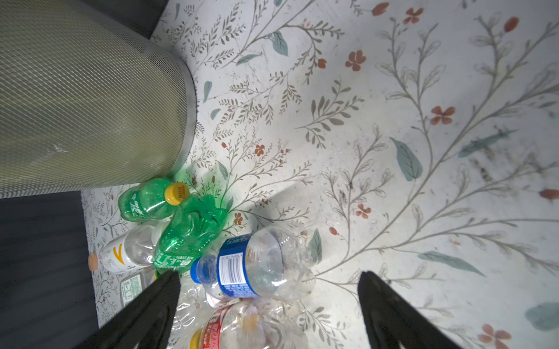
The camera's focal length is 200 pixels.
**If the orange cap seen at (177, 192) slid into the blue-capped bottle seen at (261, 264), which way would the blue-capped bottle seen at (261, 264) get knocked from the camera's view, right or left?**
Right.

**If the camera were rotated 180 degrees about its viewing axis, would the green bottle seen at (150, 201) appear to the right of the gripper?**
Yes.

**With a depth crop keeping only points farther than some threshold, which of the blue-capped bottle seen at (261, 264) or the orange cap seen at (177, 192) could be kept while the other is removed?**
The orange cap.

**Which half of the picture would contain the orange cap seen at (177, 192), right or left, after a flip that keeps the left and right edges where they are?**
Left.

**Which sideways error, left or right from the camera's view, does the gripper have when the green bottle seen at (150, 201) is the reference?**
Right.

